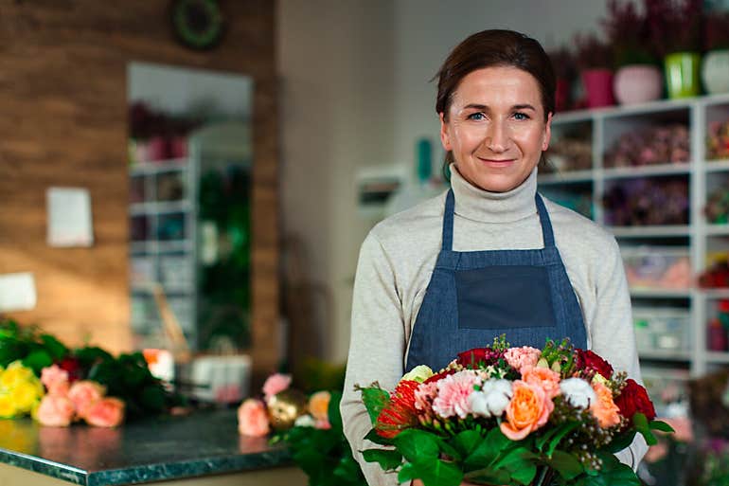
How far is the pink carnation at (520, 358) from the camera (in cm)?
152.9
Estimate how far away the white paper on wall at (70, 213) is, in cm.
598.8
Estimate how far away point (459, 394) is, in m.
1.453
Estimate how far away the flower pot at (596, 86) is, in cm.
548.0
